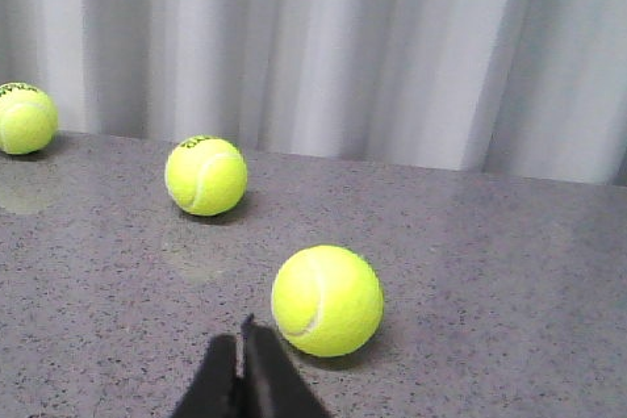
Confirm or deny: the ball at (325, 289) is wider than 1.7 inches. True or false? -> True.
